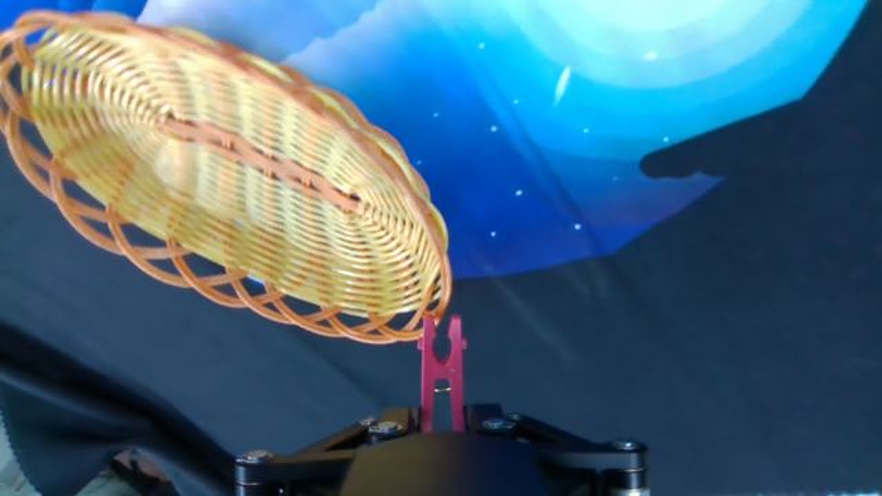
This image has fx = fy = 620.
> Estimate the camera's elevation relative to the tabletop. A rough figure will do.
around 21 centimeters
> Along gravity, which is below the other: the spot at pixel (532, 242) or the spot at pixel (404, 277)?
the spot at pixel (532, 242)
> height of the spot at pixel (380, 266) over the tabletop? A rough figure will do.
around 2 centimeters
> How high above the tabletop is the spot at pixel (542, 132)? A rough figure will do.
around 0 centimeters
